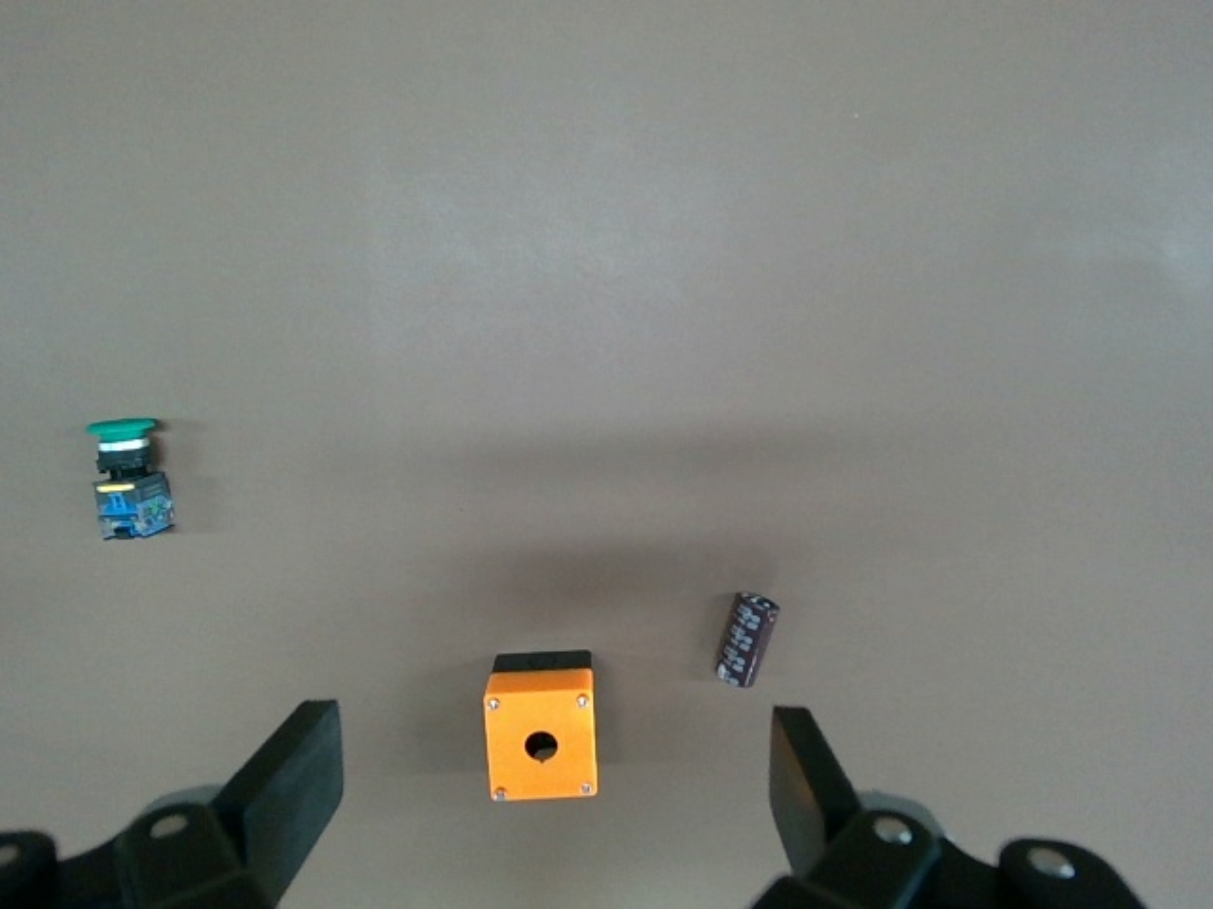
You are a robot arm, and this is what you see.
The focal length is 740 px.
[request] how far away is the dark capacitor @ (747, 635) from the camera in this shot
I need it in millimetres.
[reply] Estimated at 523 mm.
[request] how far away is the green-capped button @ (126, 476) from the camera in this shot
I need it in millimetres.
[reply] Estimated at 479 mm.
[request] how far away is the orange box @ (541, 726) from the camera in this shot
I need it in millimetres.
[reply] Estimated at 488 mm.
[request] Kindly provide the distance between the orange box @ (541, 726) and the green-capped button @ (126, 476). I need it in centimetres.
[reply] Somewhere around 32.0 cm.
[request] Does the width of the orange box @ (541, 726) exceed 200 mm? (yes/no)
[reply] No.
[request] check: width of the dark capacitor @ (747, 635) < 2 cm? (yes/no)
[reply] No.
